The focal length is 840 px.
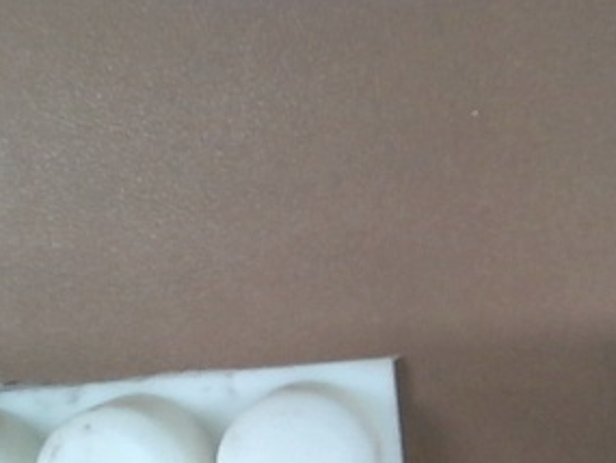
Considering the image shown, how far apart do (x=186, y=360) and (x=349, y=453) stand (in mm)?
42

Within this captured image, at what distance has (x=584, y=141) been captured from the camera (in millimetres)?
152

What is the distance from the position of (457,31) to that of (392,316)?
0.175 feet

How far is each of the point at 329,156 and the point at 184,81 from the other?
0.101ft

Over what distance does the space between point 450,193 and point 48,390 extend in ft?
0.28

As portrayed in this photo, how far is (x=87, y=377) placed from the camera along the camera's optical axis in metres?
0.16

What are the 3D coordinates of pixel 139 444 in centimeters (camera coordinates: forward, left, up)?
(14.0, 2.8, -3.6)

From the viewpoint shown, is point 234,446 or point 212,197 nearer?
point 234,446

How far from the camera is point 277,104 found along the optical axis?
0.16 m

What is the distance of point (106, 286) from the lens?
0.540 ft

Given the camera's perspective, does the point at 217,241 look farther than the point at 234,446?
Yes

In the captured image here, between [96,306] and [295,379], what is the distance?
0.04m

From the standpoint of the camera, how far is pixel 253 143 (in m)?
0.16

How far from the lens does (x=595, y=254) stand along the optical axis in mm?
151

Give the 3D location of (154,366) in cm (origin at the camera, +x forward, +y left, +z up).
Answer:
(16.3, 3.0, -2.6)

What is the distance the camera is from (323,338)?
15.8cm

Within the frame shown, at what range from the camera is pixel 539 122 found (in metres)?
0.15

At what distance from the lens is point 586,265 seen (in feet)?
0.49

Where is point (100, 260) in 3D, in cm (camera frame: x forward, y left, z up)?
(16.5, 4.0, -0.6)

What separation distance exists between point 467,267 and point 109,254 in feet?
0.23
